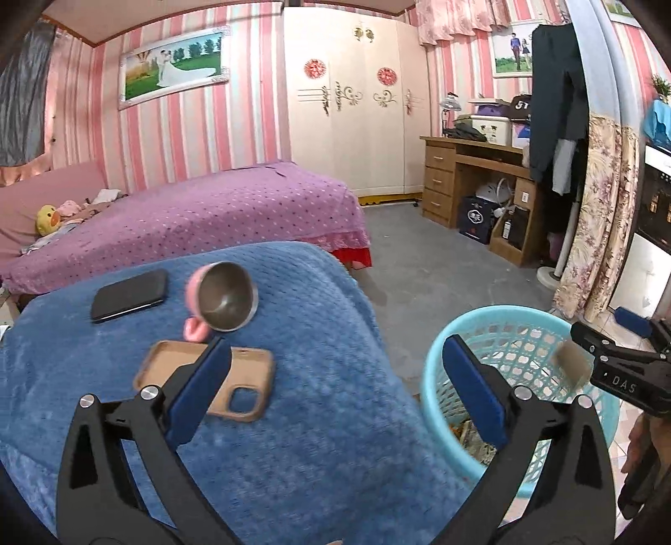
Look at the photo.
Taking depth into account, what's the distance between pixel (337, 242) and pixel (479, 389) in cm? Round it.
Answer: approx 102 centimetres
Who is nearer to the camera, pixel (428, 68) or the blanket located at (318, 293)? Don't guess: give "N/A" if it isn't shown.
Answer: The closer one is the blanket located at (318, 293).
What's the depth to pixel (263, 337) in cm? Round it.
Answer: About 26 centimetres.
